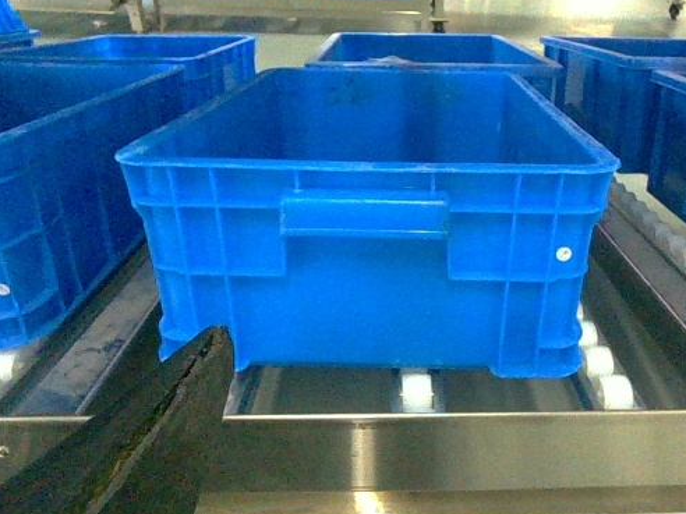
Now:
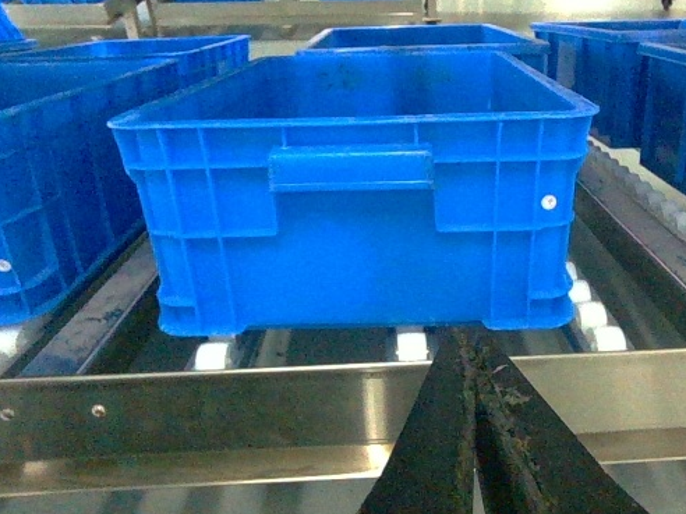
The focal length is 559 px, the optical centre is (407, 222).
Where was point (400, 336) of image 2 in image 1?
[405, 378]
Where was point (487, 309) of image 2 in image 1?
[495, 356]
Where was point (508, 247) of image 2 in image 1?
[519, 297]
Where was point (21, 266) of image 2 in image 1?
[20, 290]
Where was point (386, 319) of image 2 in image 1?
[392, 361]
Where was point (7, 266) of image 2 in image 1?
[6, 290]
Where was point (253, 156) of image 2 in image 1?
[264, 197]
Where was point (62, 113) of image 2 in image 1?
[66, 132]
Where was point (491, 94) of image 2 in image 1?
[500, 114]
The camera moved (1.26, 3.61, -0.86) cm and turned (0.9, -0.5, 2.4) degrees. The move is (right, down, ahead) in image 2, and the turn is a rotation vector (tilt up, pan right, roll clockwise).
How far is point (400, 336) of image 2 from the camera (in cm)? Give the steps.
In image 1: (405, 378)
Lens distortion: small
Corrected for the turn = (405, 378) rotated by (-0.9, 0.5, -2.4) degrees = (417, 387)
Parallax in y = 387 - 336 = 51 px
Pixels from centre = 387 - 222 = 165 px
Depth = (focal length × move down - pixels from centre × move ahead) / parallax = (559 × 3.61 - 165 × (-0.86)) / 51 = (2017.99 - (-141.9)) / 51 = 2159.89 / 51 = 42.4 cm
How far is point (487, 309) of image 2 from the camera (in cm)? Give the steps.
In image 1: (495, 356)
Lens distortion: small
Corrected for the turn = (495, 356) rotated by (-0.9, 0.5, -2.4) degrees = (506, 362)
Parallax in y = 362 - 309 = 53 px
Pixels from centre = 362 - 222 = 140 px
Depth = (focal length × move down - pixels from centre × move ahead) / parallax = (559 × 3.61 - 140 × (-0.86)) / 53 = (2017.99 - (-120.4)) / 53 = 2138.39 / 53 = 40.3 cm
